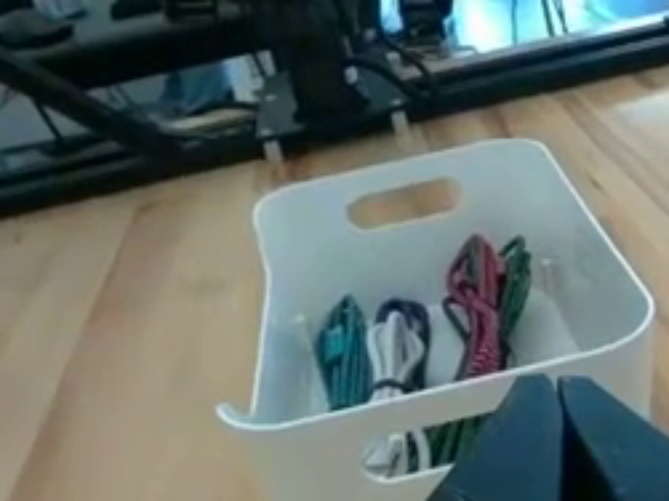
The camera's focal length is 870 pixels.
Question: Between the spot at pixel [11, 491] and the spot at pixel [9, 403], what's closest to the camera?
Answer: The spot at pixel [11, 491]

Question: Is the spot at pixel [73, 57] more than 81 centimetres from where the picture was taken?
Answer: Yes

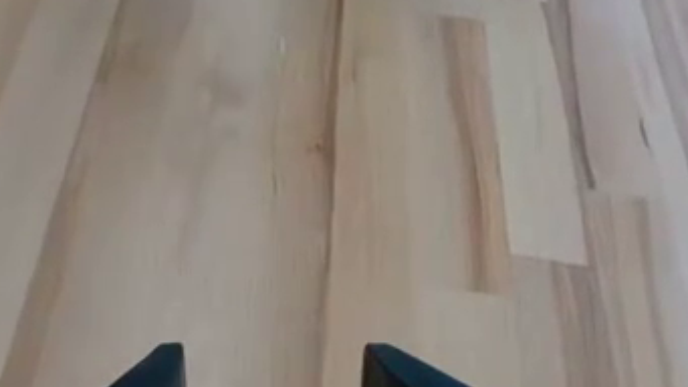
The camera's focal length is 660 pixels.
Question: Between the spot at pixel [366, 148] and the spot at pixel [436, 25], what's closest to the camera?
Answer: The spot at pixel [366, 148]

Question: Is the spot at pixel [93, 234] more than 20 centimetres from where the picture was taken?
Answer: Yes

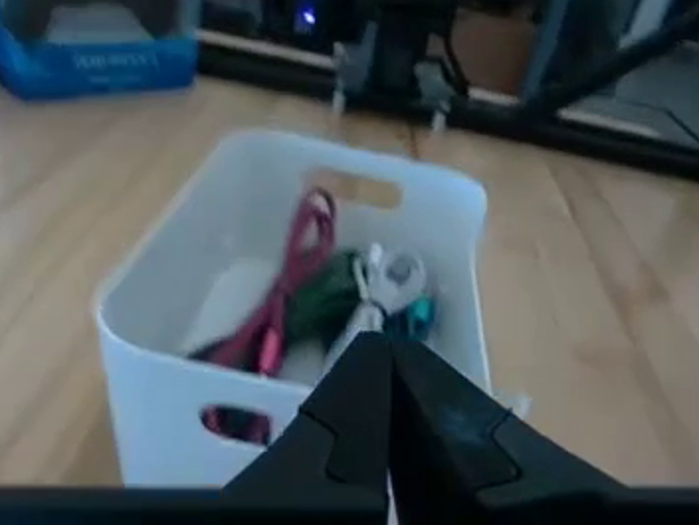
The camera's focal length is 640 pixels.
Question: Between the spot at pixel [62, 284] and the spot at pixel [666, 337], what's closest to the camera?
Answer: The spot at pixel [62, 284]

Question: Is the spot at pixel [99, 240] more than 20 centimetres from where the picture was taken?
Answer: Yes

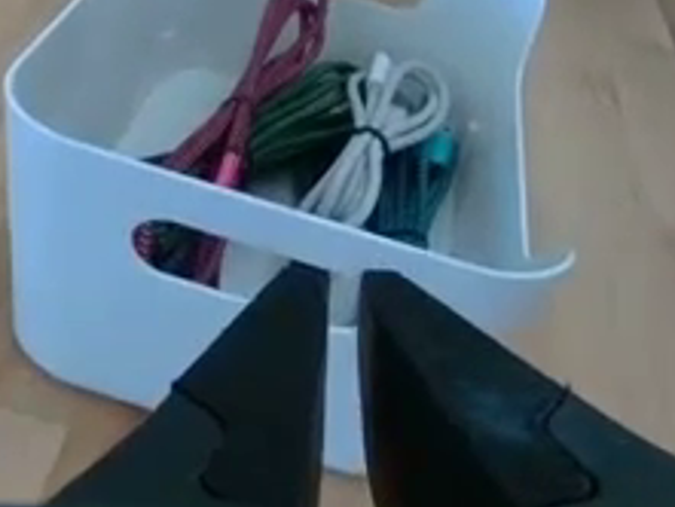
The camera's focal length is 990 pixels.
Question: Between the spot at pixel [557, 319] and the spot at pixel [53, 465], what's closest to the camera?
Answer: The spot at pixel [53, 465]

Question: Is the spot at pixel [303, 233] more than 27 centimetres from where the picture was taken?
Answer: No

